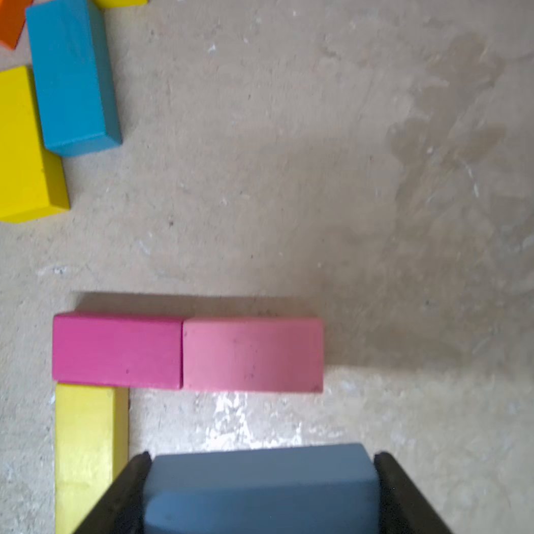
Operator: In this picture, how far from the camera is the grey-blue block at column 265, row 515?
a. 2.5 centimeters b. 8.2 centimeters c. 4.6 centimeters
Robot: b
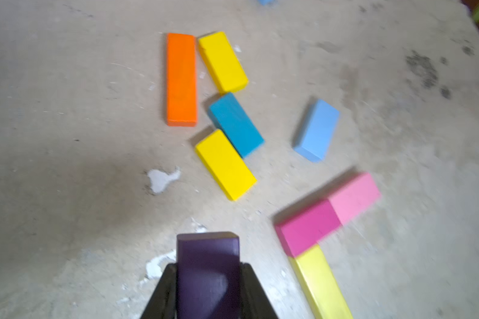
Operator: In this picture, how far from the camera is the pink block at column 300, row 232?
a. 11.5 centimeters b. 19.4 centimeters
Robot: b
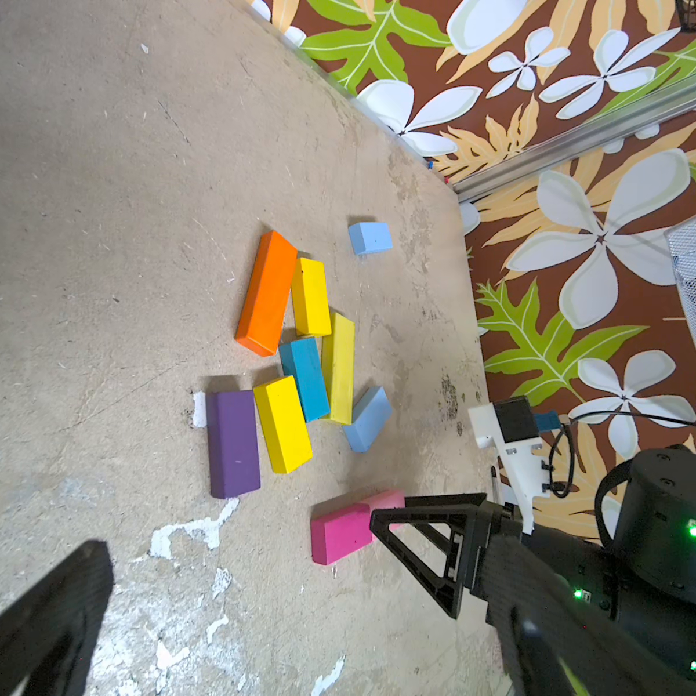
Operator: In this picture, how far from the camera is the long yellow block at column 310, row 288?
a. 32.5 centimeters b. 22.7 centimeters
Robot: a
